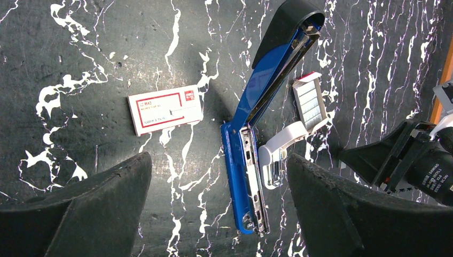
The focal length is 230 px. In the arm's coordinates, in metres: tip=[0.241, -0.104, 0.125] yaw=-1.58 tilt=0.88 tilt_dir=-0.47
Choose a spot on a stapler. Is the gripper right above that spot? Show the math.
Stapler: at (291, 35)
Spot straight below the gripper: (170, 136)
Gap right in the image ≈ 0.050 m
Gap up in the image ≈ 0.080 m
Image right, in the arm's axes = (cos(yaw), sin(yaw)) = (cos(-1.58), sin(-1.58)) = (-0.009, -1.000)
Image up, in the arm's axes = (-sin(yaw), cos(yaw)) = (1.000, -0.009)
Move = gap right × image right + gap up × image up = 0.050 × (-0.009, -1.000) + 0.080 × (1.000, -0.009) = (0.080, -0.051) m
Target = tip + move = (0.241, -0.104) + (0.080, -0.051) = (0.321, -0.155) m
Distance to move = √(0.080² + (-0.051)²) = 0.095 m
Lined up (within 0.02 m)? 0.095 ≥ 0.02, so no
